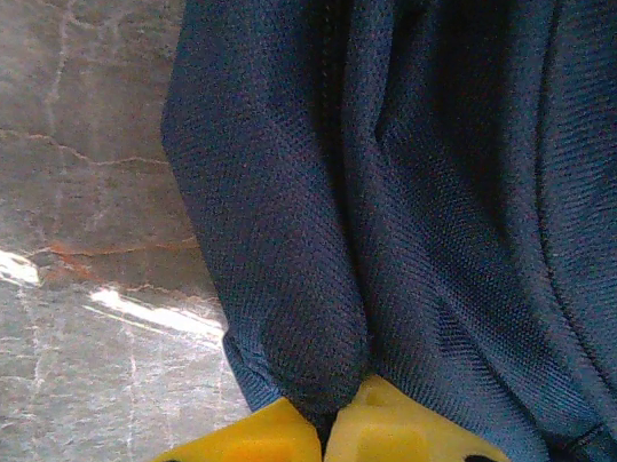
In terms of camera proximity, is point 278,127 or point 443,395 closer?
point 278,127

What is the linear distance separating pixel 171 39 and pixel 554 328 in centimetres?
10.7

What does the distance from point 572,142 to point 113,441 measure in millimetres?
133

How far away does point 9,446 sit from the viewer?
0.107 metres

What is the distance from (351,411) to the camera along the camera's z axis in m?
0.079

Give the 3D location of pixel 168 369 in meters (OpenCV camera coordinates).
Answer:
(-0.035, 0.035, 0.114)

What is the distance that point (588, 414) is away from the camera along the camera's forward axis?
4.68 inches

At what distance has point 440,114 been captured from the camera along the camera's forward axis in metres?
0.098

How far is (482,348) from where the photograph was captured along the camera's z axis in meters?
0.107

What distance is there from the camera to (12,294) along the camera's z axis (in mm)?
94

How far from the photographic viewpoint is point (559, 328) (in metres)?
0.107

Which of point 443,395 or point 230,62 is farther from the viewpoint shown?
point 443,395

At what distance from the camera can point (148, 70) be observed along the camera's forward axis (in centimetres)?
8.7

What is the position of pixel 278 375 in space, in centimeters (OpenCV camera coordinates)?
(-0.6, 2.7, 8.4)

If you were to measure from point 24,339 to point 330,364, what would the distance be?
68mm

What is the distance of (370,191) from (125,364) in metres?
0.073

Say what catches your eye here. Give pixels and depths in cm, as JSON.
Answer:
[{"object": "grey stone tabletop", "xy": [62, 309], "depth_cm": 9.9}]
